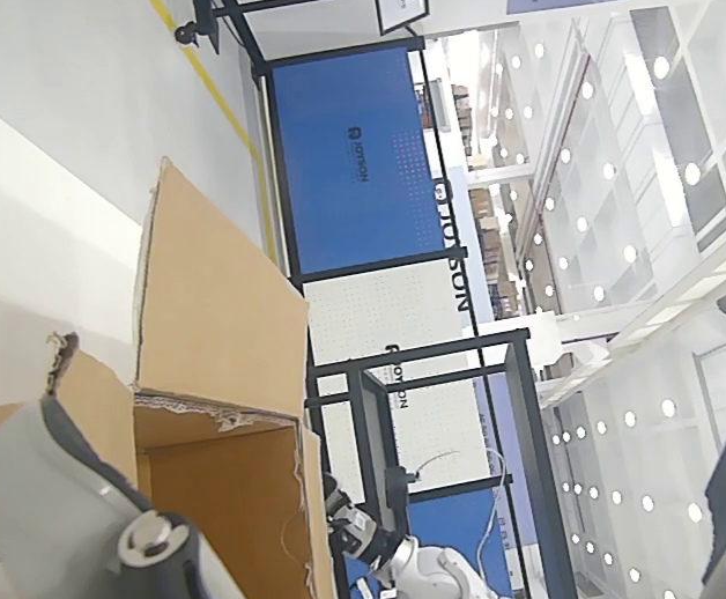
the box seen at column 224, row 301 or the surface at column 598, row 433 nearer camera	the box seen at column 224, row 301
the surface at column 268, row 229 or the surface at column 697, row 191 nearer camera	the surface at column 268, row 229
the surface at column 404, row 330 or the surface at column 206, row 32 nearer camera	the surface at column 206, row 32
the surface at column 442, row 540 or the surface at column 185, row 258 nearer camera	the surface at column 185, row 258
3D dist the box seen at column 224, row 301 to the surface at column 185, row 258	0.06 m
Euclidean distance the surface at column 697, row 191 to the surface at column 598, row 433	2.59 m
